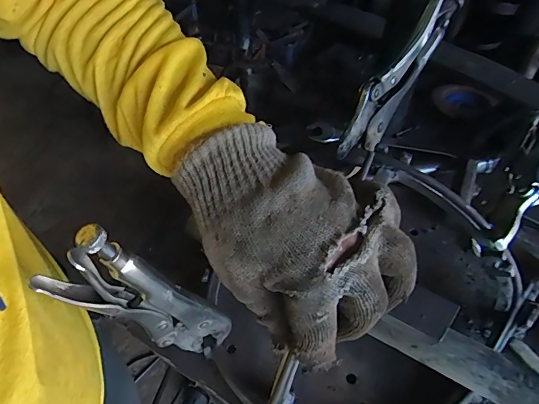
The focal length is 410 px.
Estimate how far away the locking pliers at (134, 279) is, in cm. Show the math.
Edge pixels: (66, 254), (209, 356)
Real size across the line of sight ≈ 11.1 cm
Size in pixels = √((209 − 66)² + (356 − 254)²) = 176 px
Distance = focal length × real size / size in pixels = 410 × 11.1 / 176 = 25.9 cm
